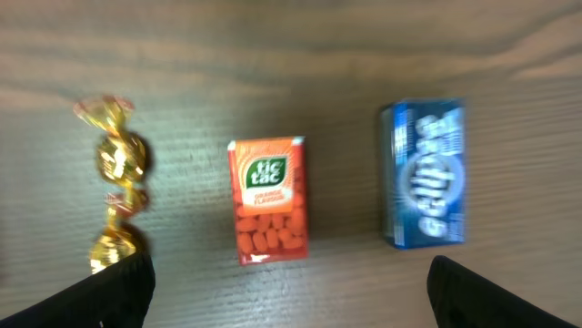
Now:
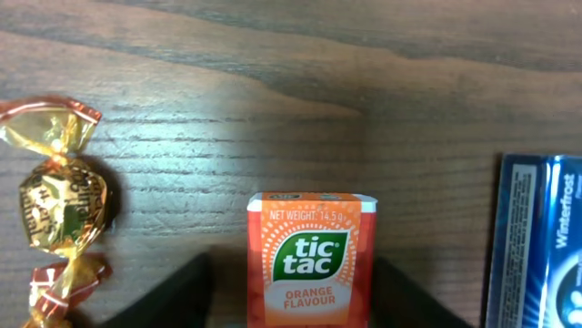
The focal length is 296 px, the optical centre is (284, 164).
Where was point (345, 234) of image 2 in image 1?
[285, 158]
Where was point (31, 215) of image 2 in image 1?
[103, 161]
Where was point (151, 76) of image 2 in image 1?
[162, 79]
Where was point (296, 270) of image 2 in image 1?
[258, 181]
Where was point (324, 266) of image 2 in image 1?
[274, 178]
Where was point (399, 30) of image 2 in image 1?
[310, 38]
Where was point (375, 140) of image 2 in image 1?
[302, 106]
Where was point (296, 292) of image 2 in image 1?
[260, 194]
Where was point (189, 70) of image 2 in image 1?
[185, 74]
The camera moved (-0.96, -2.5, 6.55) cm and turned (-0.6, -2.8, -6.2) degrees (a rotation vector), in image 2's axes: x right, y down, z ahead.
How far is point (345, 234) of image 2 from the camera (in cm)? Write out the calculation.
Match in image 1: (285, 158)
Lens distortion: small
Without the rotation = (285, 158) rotated by (0.6, 2.8, 6.2) degrees = (300, 156)
Parallax in y = 156 - 234 = -78 px
Pixels from centre = 156 - 164 = -8 px
Depth = (focal length · move down - pixels from centre · move ahead) / parallax = (296 · (-2.5) - (-8) · 6.55) / (-78) = (-740 - (-52.4)) / (-78) = -687.6 / (-78) = 8.8 cm
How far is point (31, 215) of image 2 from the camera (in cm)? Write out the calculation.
Match in image 1: (103, 161)
Lens distortion: small
Without the rotation = (103, 161) rotated by (0.6, 2.8, 6.2) degrees = (124, 140)
Parallax in x = 124 - 31 = 93 px
Pixels from centre = 124 - 284 = -160 px
Depth = (focal length · move right - pixels from centre · move ahead) / parallax = (296 · (-0.96) - (-160) · 6.55) / 93 = (-284.16 - (-1048)) / 93 = 763.84 / 93 = 8.2 cm
